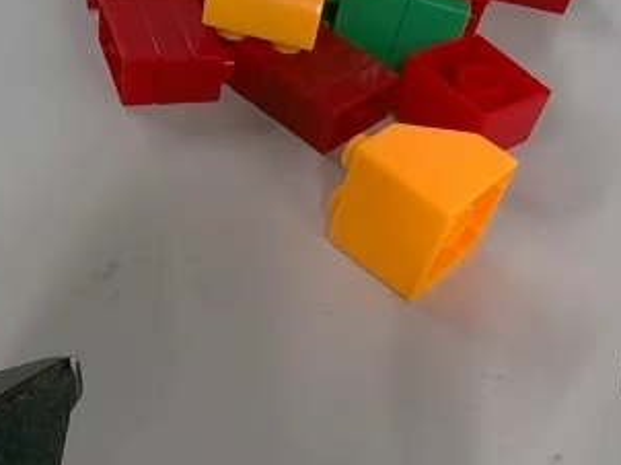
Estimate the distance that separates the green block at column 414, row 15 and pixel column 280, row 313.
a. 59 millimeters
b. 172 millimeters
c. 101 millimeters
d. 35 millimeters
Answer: c.
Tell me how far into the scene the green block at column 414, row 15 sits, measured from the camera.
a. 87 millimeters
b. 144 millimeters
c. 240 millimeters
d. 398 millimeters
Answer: c.
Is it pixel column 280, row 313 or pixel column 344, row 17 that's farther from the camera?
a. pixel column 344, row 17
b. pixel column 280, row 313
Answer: a.
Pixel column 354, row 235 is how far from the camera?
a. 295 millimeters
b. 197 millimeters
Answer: b.
